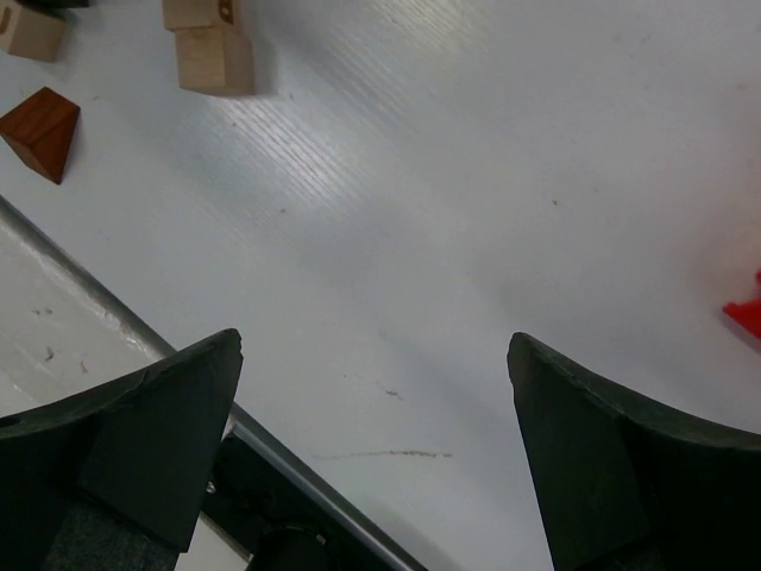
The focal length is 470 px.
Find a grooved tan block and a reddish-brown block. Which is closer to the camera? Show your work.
Grooved tan block: pixel (215, 58), depth ≈ 24.8 cm
Reddish-brown block: pixel (38, 130), depth ≈ 29.3 cm
Depths: 24.8 < 29.3
Closer to the camera: grooved tan block
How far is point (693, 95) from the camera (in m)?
0.230
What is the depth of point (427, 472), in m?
0.320
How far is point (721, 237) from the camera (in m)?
0.244
